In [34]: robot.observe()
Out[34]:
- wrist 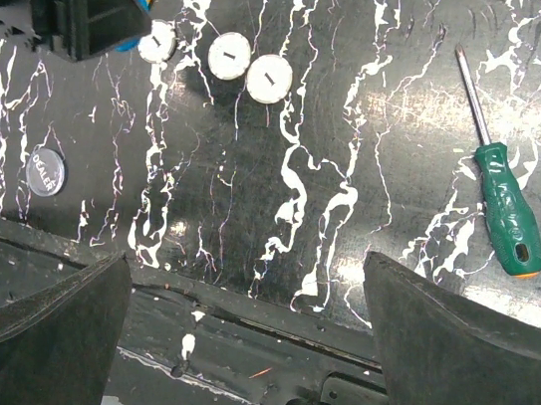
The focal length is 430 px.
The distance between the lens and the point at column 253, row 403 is thirty-seven centimetres.
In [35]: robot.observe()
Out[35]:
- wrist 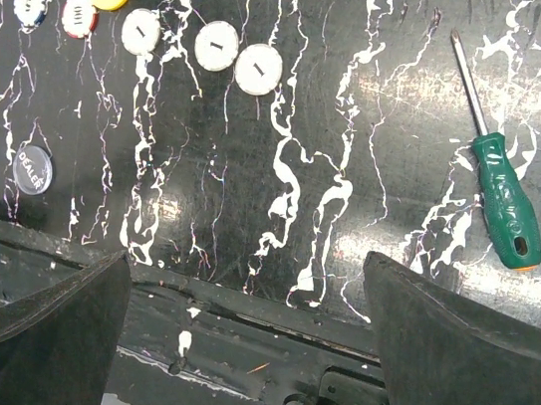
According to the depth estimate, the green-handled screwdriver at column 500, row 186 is twenty-seven centimetres from the camera.
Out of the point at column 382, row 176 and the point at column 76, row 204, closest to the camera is the point at column 382, row 176.
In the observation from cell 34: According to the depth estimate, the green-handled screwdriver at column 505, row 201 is twenty-eight centimetres from the camera.
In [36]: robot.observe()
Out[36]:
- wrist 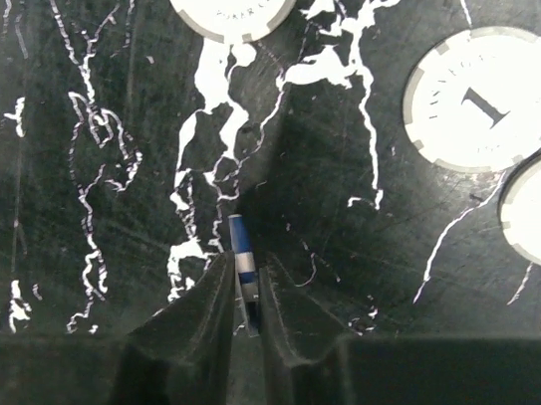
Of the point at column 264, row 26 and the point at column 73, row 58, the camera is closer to the point at column 264, row 26.
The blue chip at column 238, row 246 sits fourteen centimetres from the camera.
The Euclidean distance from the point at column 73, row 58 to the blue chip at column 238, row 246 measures eight centimetres.
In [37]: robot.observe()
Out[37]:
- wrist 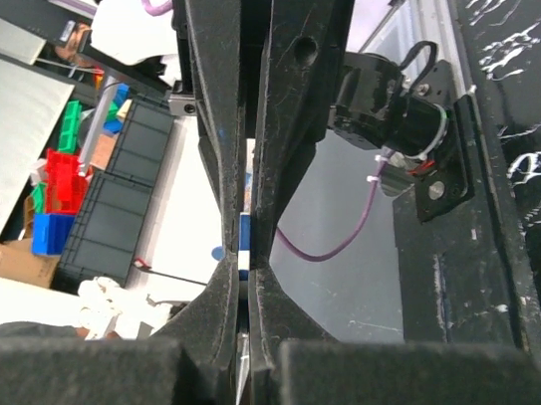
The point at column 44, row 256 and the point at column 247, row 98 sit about two hundred twenty-eight centimetres from each other.
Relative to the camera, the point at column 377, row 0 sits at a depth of seventy-one centimetres.
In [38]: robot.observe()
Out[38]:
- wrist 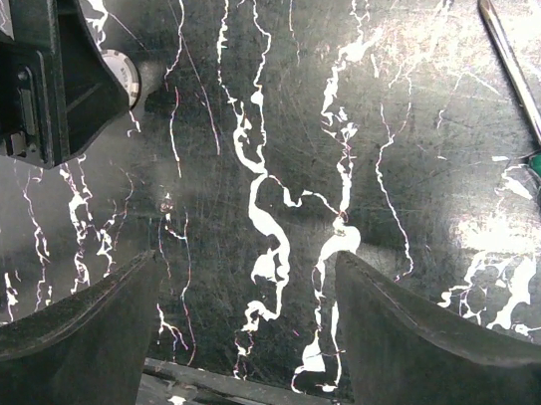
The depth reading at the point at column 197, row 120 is twenty-five centimetres.
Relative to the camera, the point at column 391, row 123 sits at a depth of twenty-two centimetres.
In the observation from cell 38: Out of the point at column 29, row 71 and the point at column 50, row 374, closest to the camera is the point at column 50, row 374.
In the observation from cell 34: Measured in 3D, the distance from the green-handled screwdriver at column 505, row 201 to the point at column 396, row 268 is nineteen centimetres.
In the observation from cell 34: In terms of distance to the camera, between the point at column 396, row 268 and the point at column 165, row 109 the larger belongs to the point at column 165, row 109.
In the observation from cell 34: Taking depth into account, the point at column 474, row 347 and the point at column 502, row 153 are twenty-four centimetres apart.
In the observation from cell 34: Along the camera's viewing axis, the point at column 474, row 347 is eight centimetres out.
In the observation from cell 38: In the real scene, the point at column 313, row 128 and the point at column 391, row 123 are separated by four centimetres, point to point.
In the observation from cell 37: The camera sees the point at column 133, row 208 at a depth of two hundred thirty-five centimetres.
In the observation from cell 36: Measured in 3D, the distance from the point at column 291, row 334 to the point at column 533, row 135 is nine centimetres.
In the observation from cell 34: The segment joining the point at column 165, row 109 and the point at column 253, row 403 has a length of twenty-seven centimetres.
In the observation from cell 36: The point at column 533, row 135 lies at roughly twelve centimetres from the camera.
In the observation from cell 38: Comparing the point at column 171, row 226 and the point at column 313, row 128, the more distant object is the point at column 171, row 226.
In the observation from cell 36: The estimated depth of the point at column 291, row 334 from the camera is eight centimetres.
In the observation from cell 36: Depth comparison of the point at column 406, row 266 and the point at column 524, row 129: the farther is the point at column 406, row 266.
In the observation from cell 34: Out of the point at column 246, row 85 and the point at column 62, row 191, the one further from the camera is the point at column 62, row 191.
